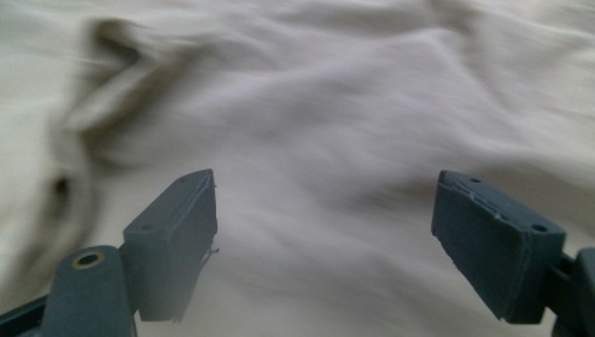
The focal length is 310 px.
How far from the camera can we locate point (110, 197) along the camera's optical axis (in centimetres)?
14.7

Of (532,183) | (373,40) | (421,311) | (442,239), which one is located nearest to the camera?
(442,239)

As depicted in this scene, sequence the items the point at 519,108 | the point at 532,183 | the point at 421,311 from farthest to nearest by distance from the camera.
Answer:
1. the point at 519,108
2. the point at 532,183
3. the point at 421,311

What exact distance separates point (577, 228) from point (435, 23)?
0.167 m

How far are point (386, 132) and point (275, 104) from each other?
67mm

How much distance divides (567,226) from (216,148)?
0.181m

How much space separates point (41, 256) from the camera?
0.431 feet

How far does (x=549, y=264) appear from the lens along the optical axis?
64 mm

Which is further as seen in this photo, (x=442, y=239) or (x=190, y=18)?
(x=190, y=18)

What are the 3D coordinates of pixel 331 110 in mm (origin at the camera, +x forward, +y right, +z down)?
(183, 21, -35)

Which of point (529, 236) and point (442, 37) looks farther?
point (442, 37)

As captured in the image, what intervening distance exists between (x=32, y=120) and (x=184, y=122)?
8.5cm

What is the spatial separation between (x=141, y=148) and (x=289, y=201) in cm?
8.5

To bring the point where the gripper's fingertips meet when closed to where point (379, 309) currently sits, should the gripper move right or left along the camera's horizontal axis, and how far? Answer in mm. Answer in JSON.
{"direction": "right", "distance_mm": 26}

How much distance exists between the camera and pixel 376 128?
0.177 m

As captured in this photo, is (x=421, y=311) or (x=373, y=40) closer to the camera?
(x=421, y=311)

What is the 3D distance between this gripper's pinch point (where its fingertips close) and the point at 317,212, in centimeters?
3.9

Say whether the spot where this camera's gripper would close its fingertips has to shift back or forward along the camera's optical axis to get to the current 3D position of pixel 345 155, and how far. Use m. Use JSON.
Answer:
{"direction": "forward", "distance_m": 0.054}

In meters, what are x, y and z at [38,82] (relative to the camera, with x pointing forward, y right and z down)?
(0.187, -0.159, -0.053)

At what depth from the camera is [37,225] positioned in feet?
0.454

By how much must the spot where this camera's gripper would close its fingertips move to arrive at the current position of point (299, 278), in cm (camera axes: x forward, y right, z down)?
(2.0, -0.8, 4.2)

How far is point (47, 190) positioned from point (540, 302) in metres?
0.194

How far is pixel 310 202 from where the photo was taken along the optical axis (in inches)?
5.95

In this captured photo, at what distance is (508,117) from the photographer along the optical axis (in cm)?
18.5

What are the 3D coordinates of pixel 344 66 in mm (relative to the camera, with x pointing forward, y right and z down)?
(202, 31, -67)

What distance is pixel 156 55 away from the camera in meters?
0.198

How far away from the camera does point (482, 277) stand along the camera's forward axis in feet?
0.251
